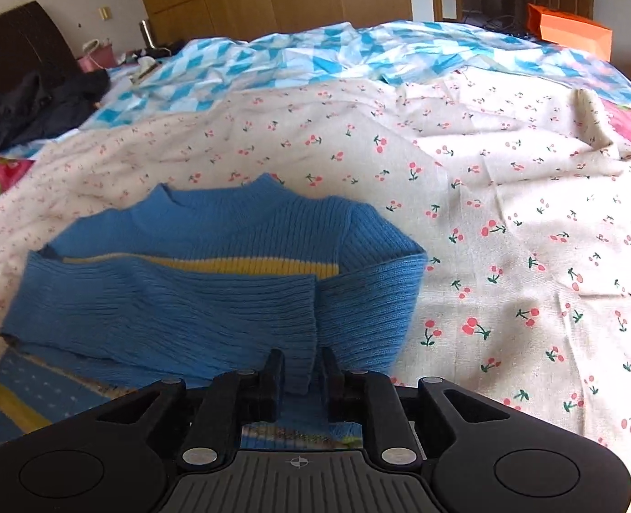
Work out whether the surface at 530,445 or the surface at 56,210 is the more distant one. Answer: The surface at 56,210.
Work out whether the surface at 39,263 or the surface at 489,20 is the more distant one. Answer: The surface at 489,20.
Work out whether the surface at 127,33 or the surface at 250,34 is the more distant one. Answer: The surface at 250,34.
From where this photo was taken, how far away is the surface at 199,0? (Unit: m) Answer: 1.62 m.
Distance of the surface at 530,445 relative to the surface at 56,210? (Unit: m) Answer: 0.54 m.
Straight-line distance, the surface at 489,20 to the surface at 39,263? (Unit: m) Answer: 4.80 m.
Measure the surface at 250,34 to the surface at 127,33, straight line. (Unit: m) Answer: 0.79 m.
